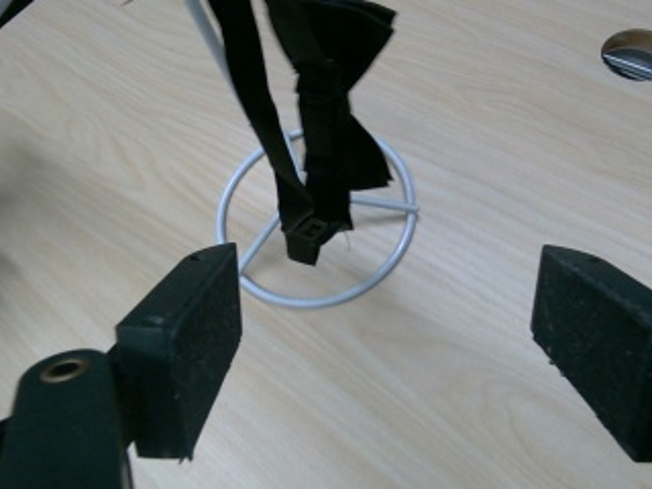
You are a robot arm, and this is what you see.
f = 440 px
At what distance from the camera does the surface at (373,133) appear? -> 31.6 centimetres
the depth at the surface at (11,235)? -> 35.4 centimetres
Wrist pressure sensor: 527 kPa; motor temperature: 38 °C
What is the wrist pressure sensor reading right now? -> The wrist pressure sensor reads 527 kPa.
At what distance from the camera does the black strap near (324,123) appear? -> 18.5 centimetres
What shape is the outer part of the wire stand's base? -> It is a round ring.
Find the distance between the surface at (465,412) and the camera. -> 23.0 centimetres
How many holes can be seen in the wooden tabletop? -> There is one hole in the tabletop.
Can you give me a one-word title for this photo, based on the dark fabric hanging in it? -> Straps
